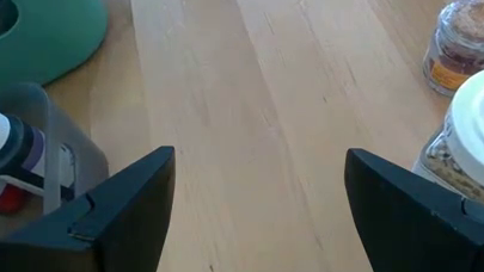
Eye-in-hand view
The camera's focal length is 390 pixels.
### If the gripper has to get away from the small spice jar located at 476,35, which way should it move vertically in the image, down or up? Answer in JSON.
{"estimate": "down"}

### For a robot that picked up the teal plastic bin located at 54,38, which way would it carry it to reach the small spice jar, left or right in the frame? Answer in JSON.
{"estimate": "right"}

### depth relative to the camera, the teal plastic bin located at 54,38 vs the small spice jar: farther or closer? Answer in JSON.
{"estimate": "farther"}

